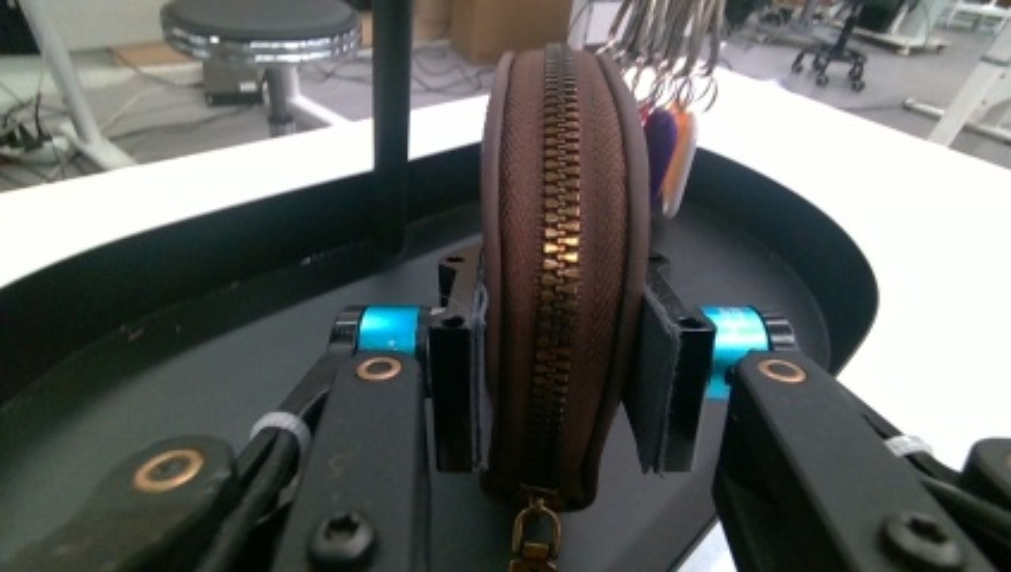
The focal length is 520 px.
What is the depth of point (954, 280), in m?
0.238
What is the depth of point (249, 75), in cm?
173.5
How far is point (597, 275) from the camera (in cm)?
8.3
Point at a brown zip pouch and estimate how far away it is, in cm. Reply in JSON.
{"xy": [563, 151], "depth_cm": 8.4}
